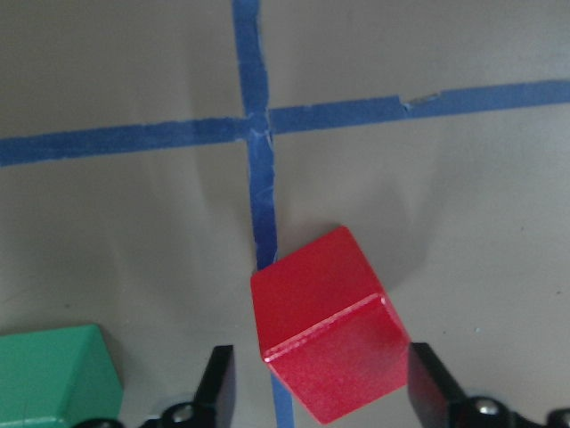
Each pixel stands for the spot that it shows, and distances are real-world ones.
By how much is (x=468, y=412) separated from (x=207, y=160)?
11.8 centimetres

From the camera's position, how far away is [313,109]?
0.501ft

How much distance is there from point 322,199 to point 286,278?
3.6 cm

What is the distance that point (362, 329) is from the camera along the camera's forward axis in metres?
0.14

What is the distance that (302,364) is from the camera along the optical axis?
0.476 ft

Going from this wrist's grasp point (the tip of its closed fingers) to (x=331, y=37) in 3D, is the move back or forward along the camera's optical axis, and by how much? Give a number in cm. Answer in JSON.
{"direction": "back", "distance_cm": 1.8}

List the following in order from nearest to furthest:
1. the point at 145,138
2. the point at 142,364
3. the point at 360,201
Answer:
the point at 145,138 < the point at 360,201 < the point at 142,364

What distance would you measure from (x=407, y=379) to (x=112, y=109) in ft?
0.47

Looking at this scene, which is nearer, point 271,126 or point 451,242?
point 271,126

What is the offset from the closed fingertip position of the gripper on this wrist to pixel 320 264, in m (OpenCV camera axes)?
(0.001, -0.038, 0.005)

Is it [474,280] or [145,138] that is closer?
[145,138]

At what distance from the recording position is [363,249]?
0.19 metres

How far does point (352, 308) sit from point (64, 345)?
0.398 feet

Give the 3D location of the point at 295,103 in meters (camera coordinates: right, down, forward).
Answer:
(0.003, -0.041, 0.151)

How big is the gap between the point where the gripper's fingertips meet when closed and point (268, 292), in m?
0.03

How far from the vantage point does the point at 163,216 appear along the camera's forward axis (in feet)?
0.54

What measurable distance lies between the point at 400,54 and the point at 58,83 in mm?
118

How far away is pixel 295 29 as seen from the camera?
139 mm

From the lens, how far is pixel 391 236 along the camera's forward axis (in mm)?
186

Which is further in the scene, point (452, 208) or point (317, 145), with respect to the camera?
point (452, 208)

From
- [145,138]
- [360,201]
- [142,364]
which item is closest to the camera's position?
[145,138]

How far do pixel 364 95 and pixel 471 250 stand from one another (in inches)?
3.72

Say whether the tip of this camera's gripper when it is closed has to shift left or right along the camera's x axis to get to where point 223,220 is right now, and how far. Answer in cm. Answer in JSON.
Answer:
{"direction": "left", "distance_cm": 3.9}

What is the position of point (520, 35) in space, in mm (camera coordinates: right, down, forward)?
(86, -66, 151)

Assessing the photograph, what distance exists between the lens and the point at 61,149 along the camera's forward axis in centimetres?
14.6

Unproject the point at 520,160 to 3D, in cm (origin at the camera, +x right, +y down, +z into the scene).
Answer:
(10.0, -2.3, 17.7)

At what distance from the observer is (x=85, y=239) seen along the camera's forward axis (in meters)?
0.16
